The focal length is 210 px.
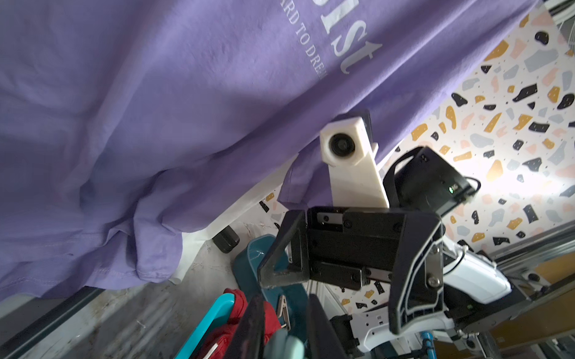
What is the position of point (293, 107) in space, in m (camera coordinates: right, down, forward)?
(0.007, -0.077, 0.242)

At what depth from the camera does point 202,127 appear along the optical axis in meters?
0.236

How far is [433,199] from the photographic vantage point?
0.686ft

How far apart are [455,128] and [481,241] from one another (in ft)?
1.203

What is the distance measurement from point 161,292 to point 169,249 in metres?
0.070

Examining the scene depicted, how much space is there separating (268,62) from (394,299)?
0.670 feet

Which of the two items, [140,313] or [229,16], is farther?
[140,313]

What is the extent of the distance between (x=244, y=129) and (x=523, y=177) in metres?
0.845

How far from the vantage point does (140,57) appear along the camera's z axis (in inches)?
6.13

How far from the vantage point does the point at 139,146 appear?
0.226 m

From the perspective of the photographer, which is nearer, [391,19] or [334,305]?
[391,19]

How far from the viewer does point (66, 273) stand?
251 mm

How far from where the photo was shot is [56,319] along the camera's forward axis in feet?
0.692

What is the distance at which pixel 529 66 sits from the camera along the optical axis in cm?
57.4

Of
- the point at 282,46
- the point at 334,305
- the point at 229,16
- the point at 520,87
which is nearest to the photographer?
the point at 229,16

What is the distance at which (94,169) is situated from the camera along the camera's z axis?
228 mm

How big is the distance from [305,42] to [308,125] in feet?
0.232

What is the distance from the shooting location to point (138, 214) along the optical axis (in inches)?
11.19

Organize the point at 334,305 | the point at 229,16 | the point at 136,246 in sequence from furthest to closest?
the point at 334,305 → the point at 136,246 → the point at 229,16

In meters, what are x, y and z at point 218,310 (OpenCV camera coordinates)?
(-0.095, 0.169, 0.279)

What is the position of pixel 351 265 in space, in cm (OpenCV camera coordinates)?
(5.5, 7.1, 17.8)

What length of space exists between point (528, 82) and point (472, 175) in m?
0.259

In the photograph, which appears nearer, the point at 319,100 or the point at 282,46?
the point at 282,46
